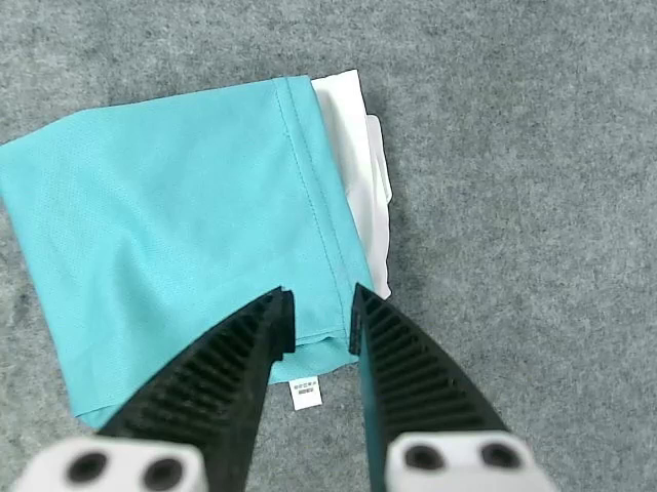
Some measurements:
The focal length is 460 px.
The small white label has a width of 0.5 inches.
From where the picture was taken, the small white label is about 8.7 inches away.
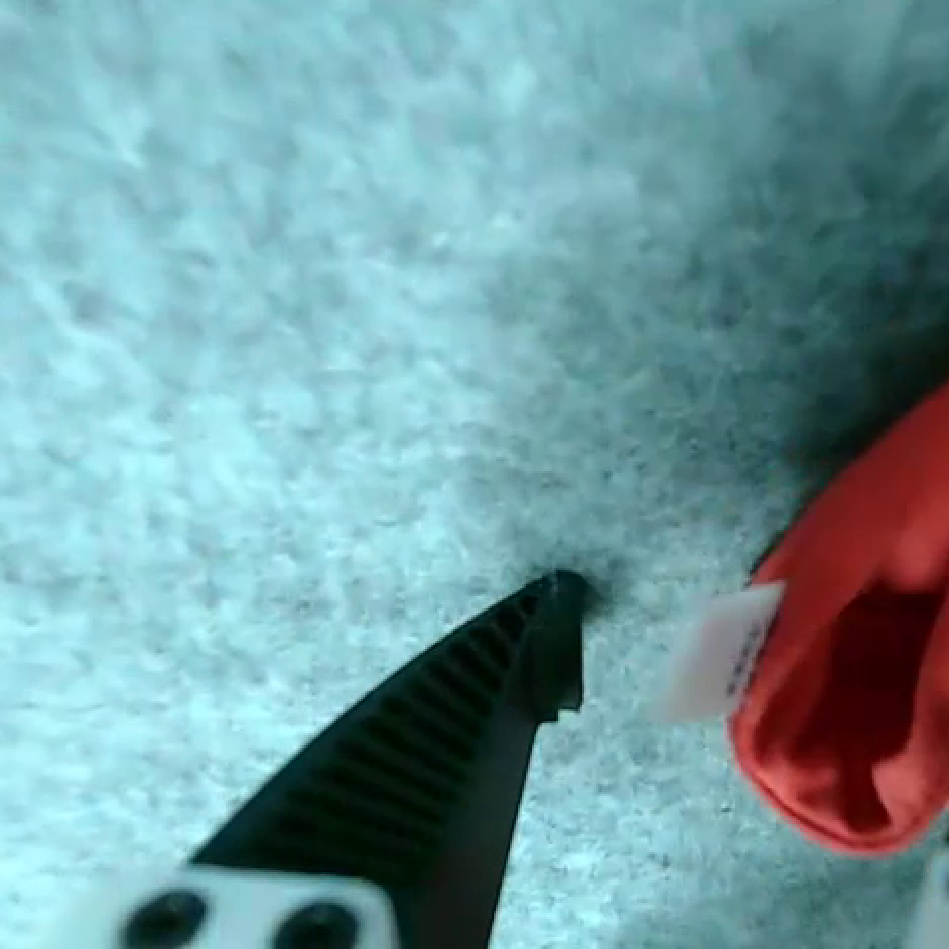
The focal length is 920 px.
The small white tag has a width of 0.4 inches.
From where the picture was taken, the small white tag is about 5.4 inches away.
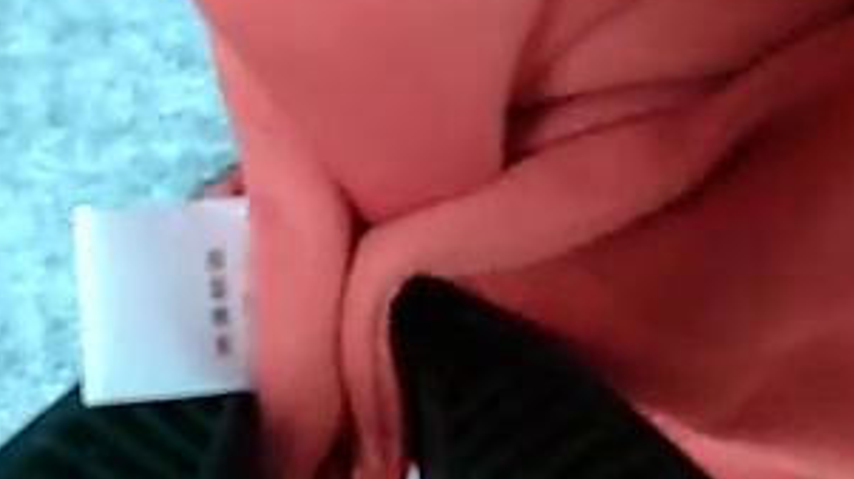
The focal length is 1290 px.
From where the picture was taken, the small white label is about 4.3 inches away.
